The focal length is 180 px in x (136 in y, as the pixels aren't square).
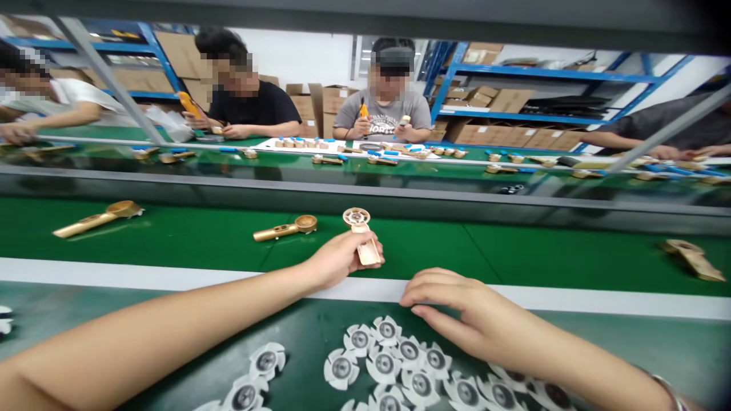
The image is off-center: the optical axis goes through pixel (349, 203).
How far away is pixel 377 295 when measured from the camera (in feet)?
0.859

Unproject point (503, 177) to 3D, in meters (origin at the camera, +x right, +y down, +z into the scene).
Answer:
(0.656, -0.149, 0.755)

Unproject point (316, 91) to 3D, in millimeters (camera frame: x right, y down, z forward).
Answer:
(-343, -1506, 1786)

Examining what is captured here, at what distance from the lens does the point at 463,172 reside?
792 millimetres

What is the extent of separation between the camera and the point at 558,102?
5.980 ft

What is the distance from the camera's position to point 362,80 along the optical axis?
6.766 ft

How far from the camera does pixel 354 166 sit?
111.8 cm

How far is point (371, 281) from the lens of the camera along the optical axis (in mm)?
270

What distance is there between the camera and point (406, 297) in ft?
0.665

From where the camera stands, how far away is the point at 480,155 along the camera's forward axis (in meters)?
0.856

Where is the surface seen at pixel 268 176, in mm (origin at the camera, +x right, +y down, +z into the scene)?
(-603, -267, 1303)

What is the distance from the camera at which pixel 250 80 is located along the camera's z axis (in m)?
0.892

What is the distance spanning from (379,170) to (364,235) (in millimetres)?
903
